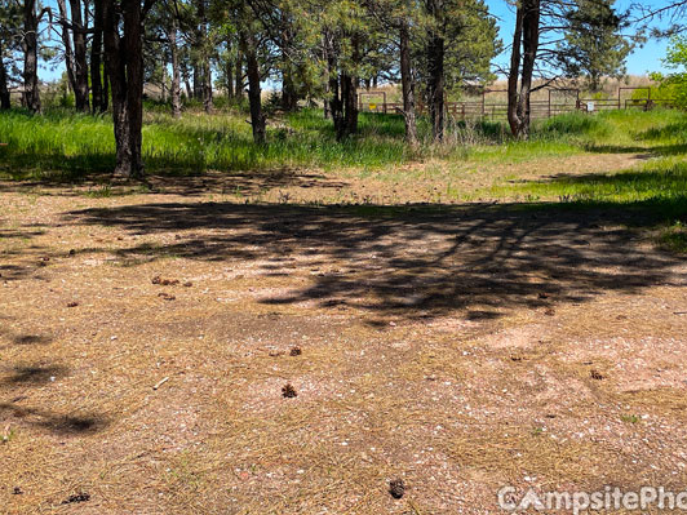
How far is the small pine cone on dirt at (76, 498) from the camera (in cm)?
228.3
